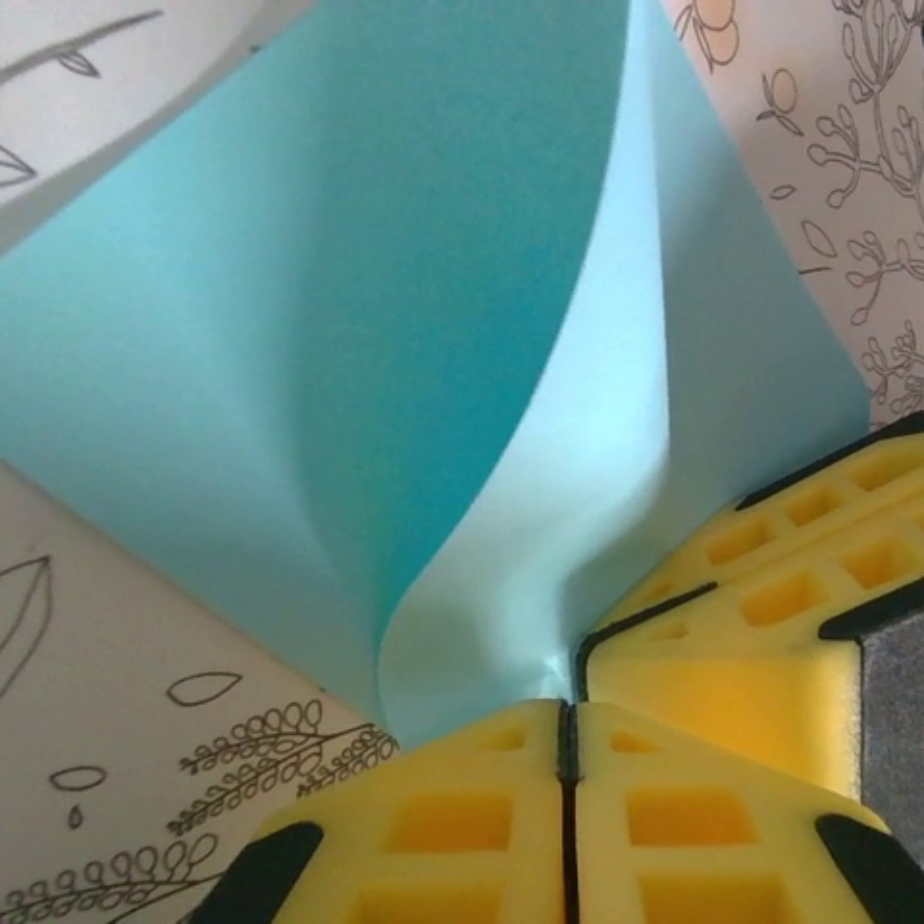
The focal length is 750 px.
The fingertips will meet the light turquoise paper plane near x=266, y=355 after a gripper-frame move of 3 cm left, 5 cm up and 0 cm forward.
